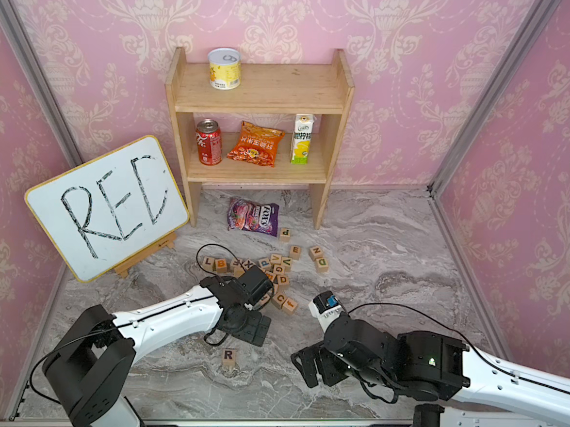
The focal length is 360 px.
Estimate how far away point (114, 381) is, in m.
0.449
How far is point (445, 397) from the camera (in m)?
0.479
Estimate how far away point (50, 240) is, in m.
0.867
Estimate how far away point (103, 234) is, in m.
0.938
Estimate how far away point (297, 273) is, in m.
1.025
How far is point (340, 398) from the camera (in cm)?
81.2
